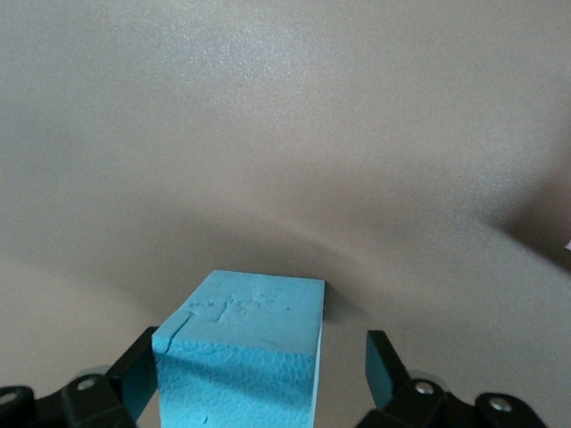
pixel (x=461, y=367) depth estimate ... 17.5 centimeters.
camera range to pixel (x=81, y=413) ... 8.8 centimeters.
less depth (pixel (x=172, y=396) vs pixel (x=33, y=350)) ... Pixel (x=172, y=396).
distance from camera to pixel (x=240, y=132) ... 16.2 centimeters.
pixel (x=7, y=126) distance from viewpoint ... 17.9 centimeters.
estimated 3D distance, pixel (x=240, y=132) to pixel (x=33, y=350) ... 19.2 centimeters.
